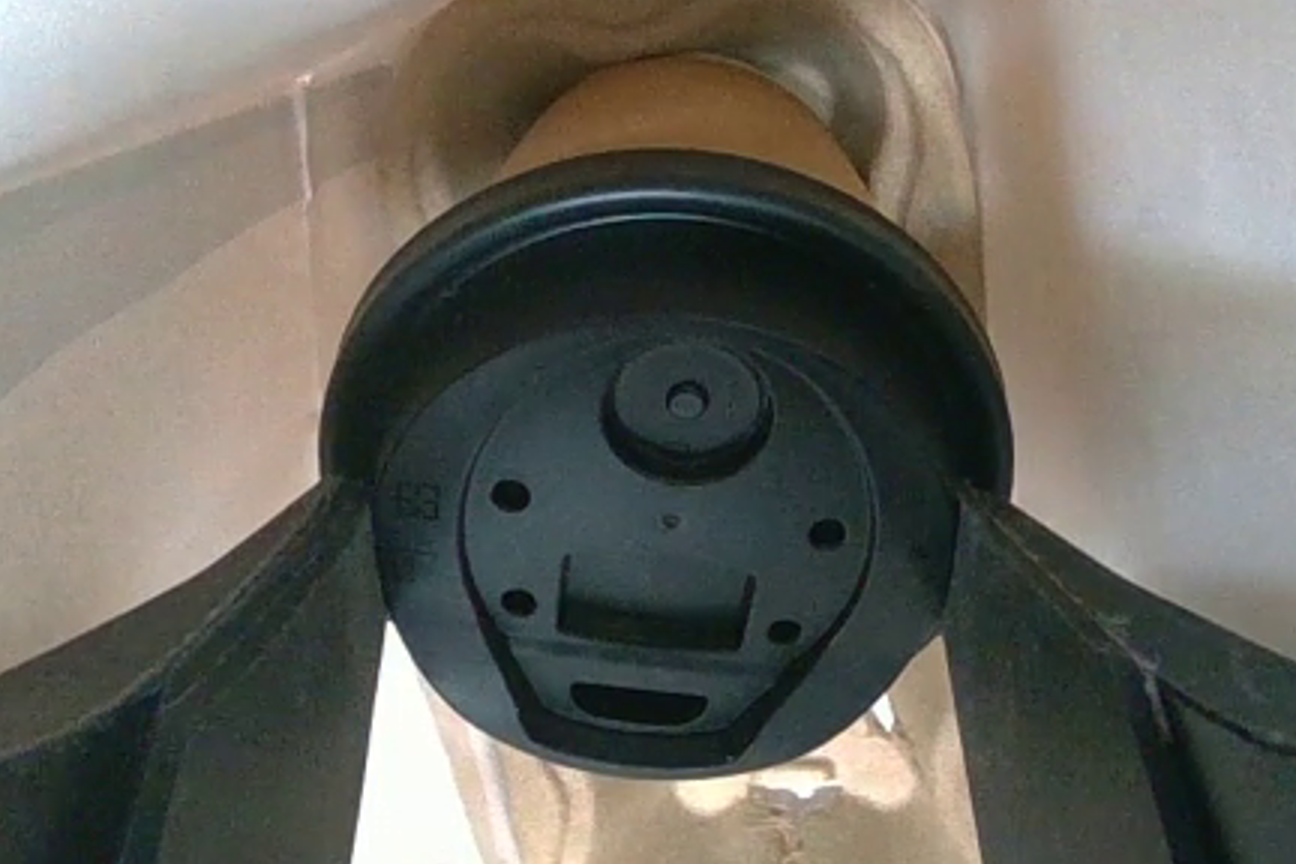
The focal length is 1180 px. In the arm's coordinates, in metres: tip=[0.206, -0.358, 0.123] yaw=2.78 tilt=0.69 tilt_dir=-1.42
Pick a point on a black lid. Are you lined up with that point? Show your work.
Black lid: at (667, 451)
Going straight down, the gripper lands at: (666, 522)
Gap right in the image: about 0.001 m
Gap up in the image: about 0.010 m
Image right, in the arm's axes = (cos(yaw), sin(yaw)) = (cos(2.78), sin(2.78)) = (-0.935, 0.354)
Image up, in the arm's axes = (-sin(yaw), cos(yaw)) = (-0.354, -0.935)
Move = gap right * image right + gap up * image up = 0.001 * (-0.935, 0.354) + 0.010 * (-0.354, -0.935) = (-0.004, -0.009) m
Goal = tip + move = (0.206, -0.358) + (-0.004, -0.009) = (0.202, -0.367) m
Length of the move = sqrt((-0.004)^2 + (-0.009)^2) = 0.010 m
Lined up (within 0.02 m)? 0.010 < 0.02, so yes
